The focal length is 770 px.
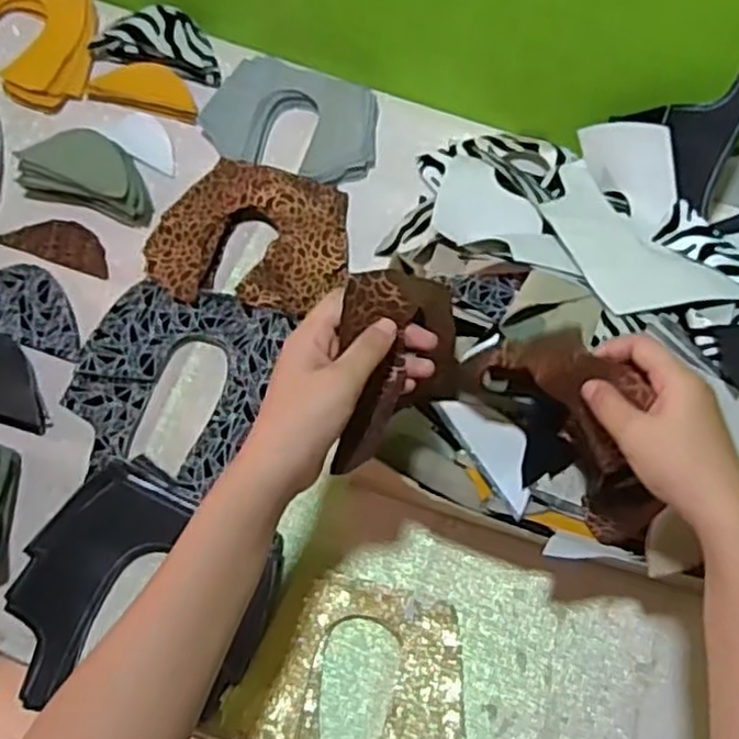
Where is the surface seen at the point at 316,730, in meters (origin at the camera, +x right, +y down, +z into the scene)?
(-0.038, 0.266, 0.546)

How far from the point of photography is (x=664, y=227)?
23.69 inches

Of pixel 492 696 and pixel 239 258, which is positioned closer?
pixel 492 696

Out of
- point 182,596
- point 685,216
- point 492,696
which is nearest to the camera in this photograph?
point 182,596

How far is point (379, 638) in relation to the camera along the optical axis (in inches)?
22.48

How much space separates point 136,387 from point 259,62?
34.6 cm

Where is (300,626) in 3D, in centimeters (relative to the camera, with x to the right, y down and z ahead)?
(-5.2, 19.6, 57.5)

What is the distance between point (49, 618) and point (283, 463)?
0.307 meters

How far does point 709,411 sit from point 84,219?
591 millimetres

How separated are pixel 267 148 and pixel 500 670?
1.707 feet

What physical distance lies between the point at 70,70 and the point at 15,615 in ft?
1.699

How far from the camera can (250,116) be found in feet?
2.533

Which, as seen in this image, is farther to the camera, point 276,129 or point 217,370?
point 276,129

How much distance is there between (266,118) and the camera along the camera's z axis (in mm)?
771

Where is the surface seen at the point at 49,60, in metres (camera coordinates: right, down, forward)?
(-0.305, -0.295, 0.803)

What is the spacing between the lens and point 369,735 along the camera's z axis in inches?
21.50

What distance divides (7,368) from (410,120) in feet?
1.444

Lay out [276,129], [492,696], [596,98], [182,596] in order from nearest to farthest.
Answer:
[182,596], [492,696], [596,98], [276,129]

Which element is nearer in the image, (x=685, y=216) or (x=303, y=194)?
(x=685, y=216)

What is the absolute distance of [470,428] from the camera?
1.822 feet

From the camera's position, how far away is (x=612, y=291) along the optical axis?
1.871 ft

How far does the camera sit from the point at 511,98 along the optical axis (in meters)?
0.736

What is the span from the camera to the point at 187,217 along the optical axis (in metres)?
0.710
